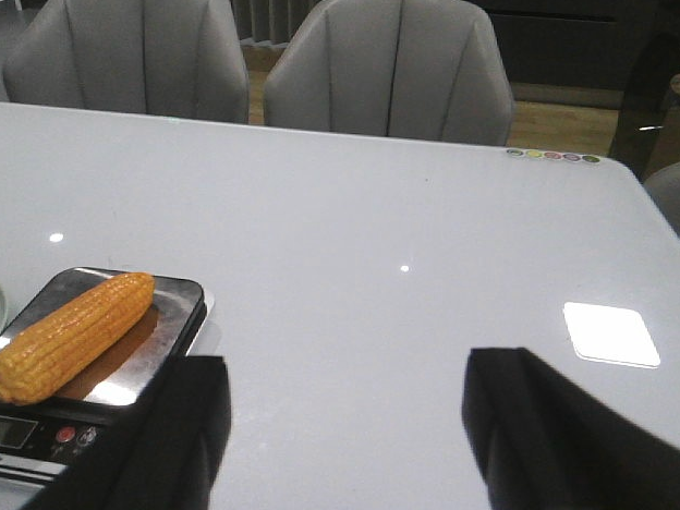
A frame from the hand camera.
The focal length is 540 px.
[request] Camera-to-point at (264,281) range? Reply in plain English.
[reply] Measured from the camera, the point at (264,281) is 54.3 cm away.
[request] Estimate the real-world distance between the point at (391,110) and the point at (591,255). Reply in plain English.
[reply] The real-world distance between the point at (391,110) and the point at (591,255) is approximately 62.1 cm.
[request] Give the 3D distance separating the point at (232,262) and the point at (134,97). Reply in plain English.
[reply] The Euclidean distance from the point at (232,262) to the point at (134,97) measures 76.4 cm.
[request] Is the point at (250,299) nearer the camera than the point at (324,15) is? (yes/no)
[reply] yes
[request] I want the one farther from the camera, the point at (134,97) or the point at (232,262). Reply in plain English.
[reply] Of the two, the point at (134,97) and the point at (232,262), the farther is the point at (134,97).
[request] Please verify whether the lens is less than 50 cm from the point at (591,255). (yes/no)
[reply] no
[request] The point at (391,110) — depth? Reply in plain English.
[reply] In this image, the depth of the point at (391,110) is roughly 112.1 cm.
